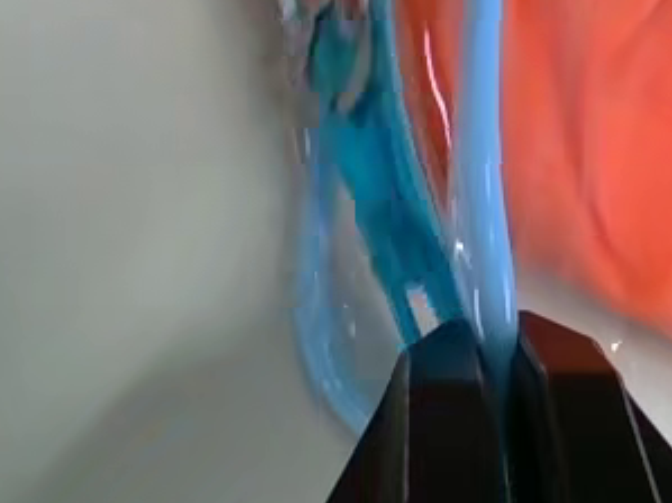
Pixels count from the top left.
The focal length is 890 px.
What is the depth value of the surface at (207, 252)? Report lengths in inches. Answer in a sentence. The depth is 5.0 inches.
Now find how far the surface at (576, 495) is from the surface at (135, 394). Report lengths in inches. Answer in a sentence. They're about 2.8 inches apart.
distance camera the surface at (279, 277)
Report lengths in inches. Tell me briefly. Roughly 5.1 inches from the viewpoint.
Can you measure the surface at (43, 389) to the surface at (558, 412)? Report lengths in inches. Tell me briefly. Approximately 2.8 inches.
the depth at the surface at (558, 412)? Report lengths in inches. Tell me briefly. 2.8 inches.
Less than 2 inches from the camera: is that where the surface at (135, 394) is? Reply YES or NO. NO
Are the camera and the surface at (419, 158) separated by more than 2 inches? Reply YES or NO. YES
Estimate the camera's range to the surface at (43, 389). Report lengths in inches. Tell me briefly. About 4.6 inches.
